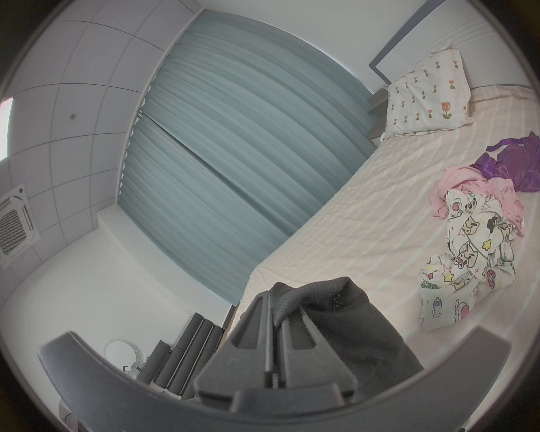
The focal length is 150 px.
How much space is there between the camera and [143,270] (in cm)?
172.6

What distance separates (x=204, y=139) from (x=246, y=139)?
0.477m

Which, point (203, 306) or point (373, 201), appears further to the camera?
point (203, 306)

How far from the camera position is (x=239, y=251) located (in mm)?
1821

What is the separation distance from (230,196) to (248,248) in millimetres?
674

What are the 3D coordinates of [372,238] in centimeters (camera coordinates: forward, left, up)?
(46.8, -37.5, -8.3)

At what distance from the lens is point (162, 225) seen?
1895 mm

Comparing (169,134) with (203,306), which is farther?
(203,306)

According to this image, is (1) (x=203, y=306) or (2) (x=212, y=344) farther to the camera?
(1) (x=203, y=306)

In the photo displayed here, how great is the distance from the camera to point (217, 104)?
3.982 ft

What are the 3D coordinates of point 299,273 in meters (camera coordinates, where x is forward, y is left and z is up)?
(0.742, -0.155, -0.303)

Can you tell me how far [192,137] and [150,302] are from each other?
2402 millimetres

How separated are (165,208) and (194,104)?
137.9 cm

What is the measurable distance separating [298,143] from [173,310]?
2838 mm

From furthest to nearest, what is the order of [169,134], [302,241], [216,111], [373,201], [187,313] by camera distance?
[187,313], [169,134], [216,111], [302,241], [373,201]

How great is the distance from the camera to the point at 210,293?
2.201 meters

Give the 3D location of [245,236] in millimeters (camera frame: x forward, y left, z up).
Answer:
(1714, 288, -236)

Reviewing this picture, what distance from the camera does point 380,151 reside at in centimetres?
79.7

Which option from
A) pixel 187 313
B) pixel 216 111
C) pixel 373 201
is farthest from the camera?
pixel 187 313

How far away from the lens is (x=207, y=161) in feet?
4.749

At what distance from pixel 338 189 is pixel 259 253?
115.0 cm

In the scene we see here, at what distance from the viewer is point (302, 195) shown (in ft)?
4.679

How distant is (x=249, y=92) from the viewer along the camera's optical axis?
1133 mm
